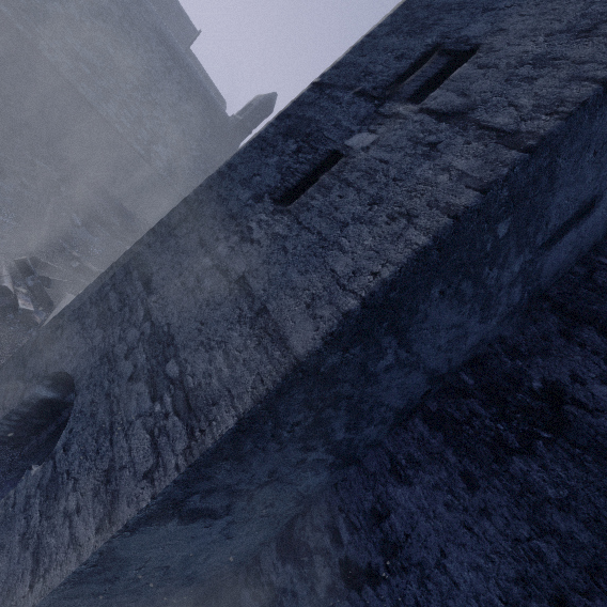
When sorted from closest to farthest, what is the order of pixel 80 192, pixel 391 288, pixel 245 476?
pixel 391 288 < pixel 245 476 < pixel 80 192

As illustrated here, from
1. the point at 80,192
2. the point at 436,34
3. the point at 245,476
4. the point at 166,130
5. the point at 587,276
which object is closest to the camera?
the point at 245,476

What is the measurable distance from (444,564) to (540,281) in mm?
3208

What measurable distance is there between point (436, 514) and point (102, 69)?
892 inches

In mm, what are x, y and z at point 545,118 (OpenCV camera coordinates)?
(1824, -1401, 2592)

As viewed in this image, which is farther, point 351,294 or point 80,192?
point 80,192

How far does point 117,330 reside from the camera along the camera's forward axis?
3.86 meters

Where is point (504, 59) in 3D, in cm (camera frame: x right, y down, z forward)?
(184, -224, 313)

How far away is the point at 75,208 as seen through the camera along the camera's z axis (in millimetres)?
12558

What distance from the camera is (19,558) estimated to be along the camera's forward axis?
282 centimetres

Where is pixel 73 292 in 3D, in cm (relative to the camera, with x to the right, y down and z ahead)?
(-589, -29, 864)

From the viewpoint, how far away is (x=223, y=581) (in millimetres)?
4269

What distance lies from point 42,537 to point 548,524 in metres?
4.49

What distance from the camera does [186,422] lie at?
2.72 metres

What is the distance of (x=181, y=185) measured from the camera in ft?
68.1

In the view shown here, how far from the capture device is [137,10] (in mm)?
19386

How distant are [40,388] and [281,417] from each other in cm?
328

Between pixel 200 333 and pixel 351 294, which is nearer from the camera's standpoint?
pixel 351 294

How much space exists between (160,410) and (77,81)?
19.7 metres

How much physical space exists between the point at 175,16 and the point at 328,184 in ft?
125

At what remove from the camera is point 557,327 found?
407 centimetres

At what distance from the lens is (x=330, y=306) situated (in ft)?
8.66

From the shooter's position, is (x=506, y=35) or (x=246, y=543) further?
(x=246, y=543)
